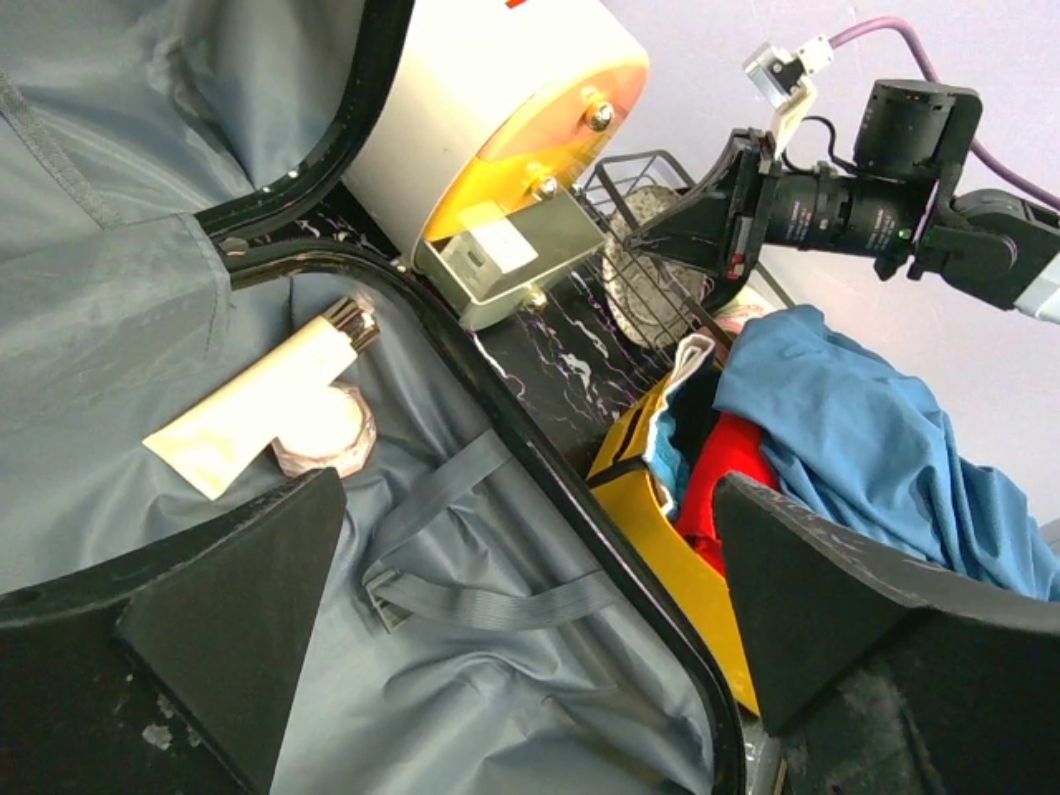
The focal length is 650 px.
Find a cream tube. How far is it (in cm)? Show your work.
Location: (211, 443)
Edge pixels: (177, 471), (377, 328)
Apparent size = sqrt((377 - 177)^2 + (471 - 328)^2) = 246 px
True size ≈ 14.3 cm
Distance = focal length * true size / apparent size = 650 * 14.3 / 246 = 37.8 cm
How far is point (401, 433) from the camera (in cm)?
44.0
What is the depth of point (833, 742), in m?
0.092
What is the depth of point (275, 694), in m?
0.114
